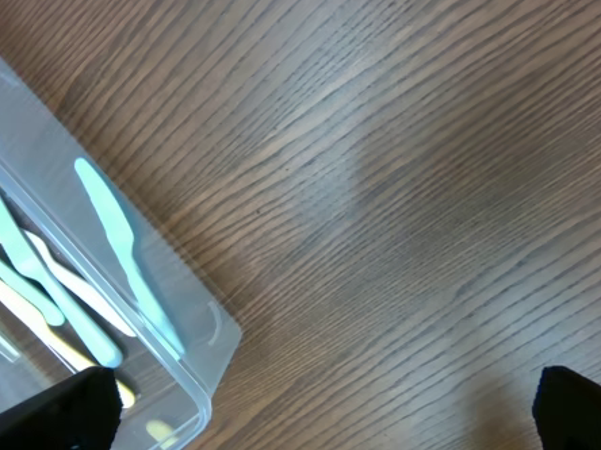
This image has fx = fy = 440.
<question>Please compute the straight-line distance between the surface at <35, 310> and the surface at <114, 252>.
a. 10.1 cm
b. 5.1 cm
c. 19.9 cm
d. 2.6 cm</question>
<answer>a</answer>
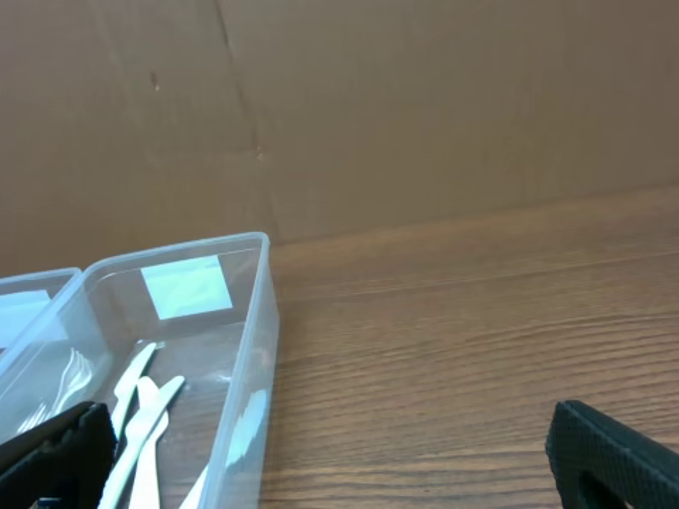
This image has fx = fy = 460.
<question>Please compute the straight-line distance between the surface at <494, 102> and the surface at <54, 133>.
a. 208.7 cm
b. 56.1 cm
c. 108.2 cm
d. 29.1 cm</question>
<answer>b</answer>
